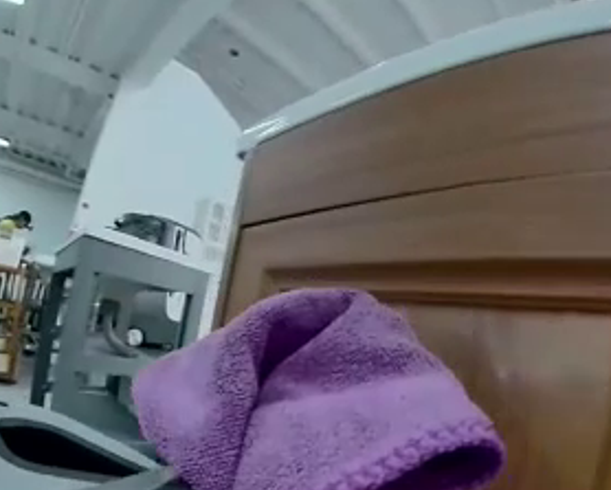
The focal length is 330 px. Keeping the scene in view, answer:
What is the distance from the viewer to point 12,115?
3.514m

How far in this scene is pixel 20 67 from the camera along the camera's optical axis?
2821 mm

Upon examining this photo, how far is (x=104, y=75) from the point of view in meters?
3.059

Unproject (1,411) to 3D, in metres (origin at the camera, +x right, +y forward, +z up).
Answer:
(-0.131, 0.095, -0.068)

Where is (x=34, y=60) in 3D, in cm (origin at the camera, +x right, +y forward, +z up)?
(-258.3, 253.4, 199.4)

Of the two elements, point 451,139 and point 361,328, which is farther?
point 451,139

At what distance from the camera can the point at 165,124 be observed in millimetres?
3541

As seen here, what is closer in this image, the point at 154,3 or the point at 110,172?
the point at 154,3

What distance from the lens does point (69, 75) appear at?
2.803 metres

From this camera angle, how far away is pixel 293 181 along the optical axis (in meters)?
0.226

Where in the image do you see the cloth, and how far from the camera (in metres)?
(297,409), 0.082 metres

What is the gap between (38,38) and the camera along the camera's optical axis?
2.462 meters

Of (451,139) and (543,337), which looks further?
(451,139)

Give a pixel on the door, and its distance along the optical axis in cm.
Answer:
[532,376], 10.7 cm

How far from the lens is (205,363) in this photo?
93 mm

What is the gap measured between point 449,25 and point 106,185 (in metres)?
5.424

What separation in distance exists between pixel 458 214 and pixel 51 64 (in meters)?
4.064

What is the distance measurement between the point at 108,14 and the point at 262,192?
3.334m

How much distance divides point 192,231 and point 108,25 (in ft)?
6.802
